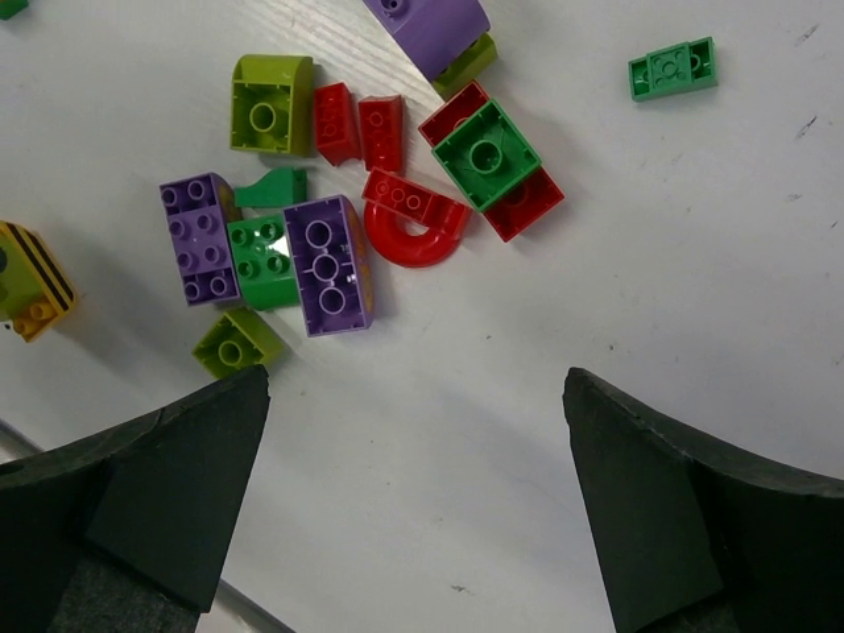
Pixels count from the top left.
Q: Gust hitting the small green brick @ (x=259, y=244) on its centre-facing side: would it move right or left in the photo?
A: Left
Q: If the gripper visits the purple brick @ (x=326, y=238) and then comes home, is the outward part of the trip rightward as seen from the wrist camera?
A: No
